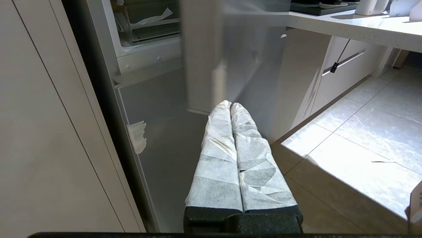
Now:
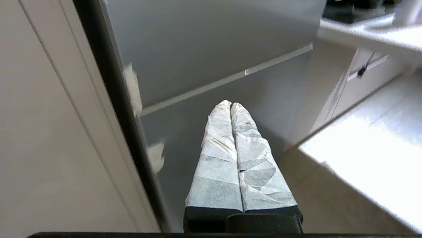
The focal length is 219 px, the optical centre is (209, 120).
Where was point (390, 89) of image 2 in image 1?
[362, 88]
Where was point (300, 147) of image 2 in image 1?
[282, 142]
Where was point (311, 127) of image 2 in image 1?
[291, 124]
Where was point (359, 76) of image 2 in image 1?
[332, 73]
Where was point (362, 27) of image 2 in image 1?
[329, 15]
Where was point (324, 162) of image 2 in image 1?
[306, 155]
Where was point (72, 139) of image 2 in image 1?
[51, 116]
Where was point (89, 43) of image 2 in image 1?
[69, 14]
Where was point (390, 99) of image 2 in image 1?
[363, 97]
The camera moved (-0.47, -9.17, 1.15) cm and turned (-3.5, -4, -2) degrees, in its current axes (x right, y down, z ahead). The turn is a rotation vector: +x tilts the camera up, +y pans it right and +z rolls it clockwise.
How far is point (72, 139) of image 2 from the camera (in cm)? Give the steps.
Same point in image 1: (51, 116)
Lens distortion: small
Corrected for the turn = (51, 116) rotated by (3.5, 4, 2) degrees = (73, 98)
Disparity in y = 98 − 139 = -41 px
Pixels from centre = 98 − 120 = -22 px
Depth = (focal length × move down − pixels from centre × move ahead) / disparity = (219 × (-9.17) − (-22) × 1.15) / (-41) = (-2008.23 − (-25.3)) / (-41) = -1982.93 / (-41) = 48.4 cm
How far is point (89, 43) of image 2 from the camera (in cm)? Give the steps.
Same point in image 1: (69, 14)
Lens distortion: small
Corrected for the turn = (69, 14) rotated by (3.5, 4, 2) degrees = (90, -3)
Disparity in y = -3 − 43 = -46 px
Pixels from centre = -3 − 120 = -123 px
Depth = (focal length × move down − pixels from centre × move ahead) / disparity = (219 × (-9.17) − (-123) × 1.15) / (-46) = (-2008.23 − (-141.45)) / (-46) = -1866.78 / (-46) = 40.6 cm
